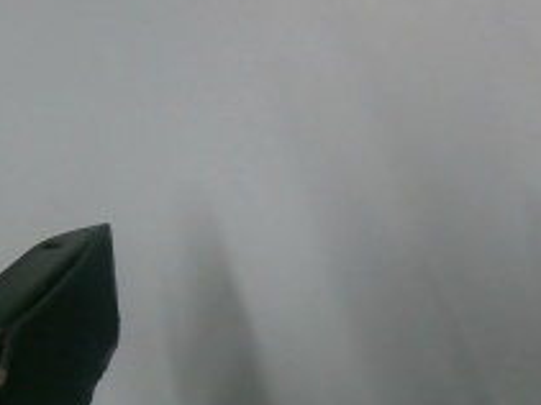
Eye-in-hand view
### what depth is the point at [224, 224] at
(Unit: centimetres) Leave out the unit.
14.2

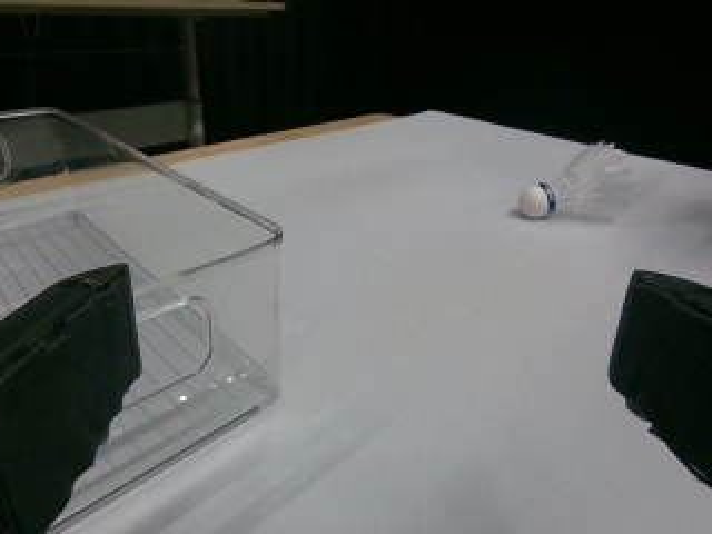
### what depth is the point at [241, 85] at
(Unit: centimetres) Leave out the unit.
182.7

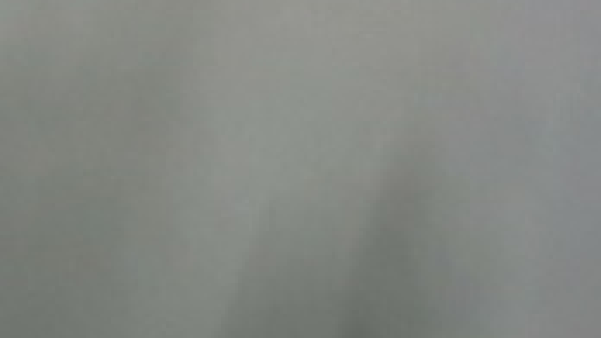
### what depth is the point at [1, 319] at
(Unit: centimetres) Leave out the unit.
15.8

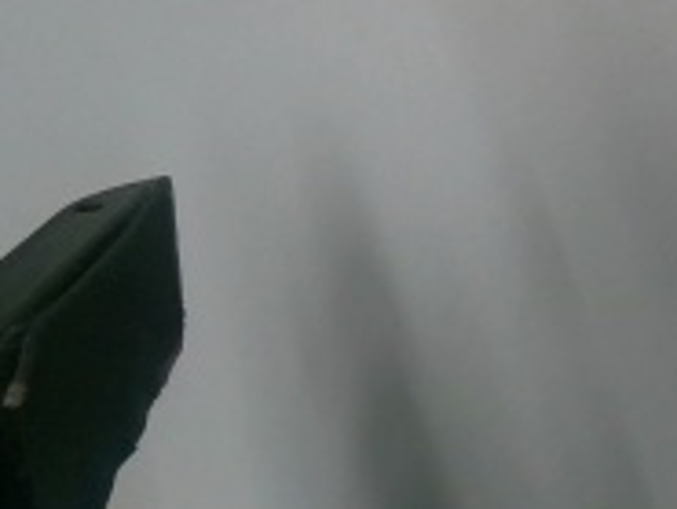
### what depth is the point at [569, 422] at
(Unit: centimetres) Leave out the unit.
14.0

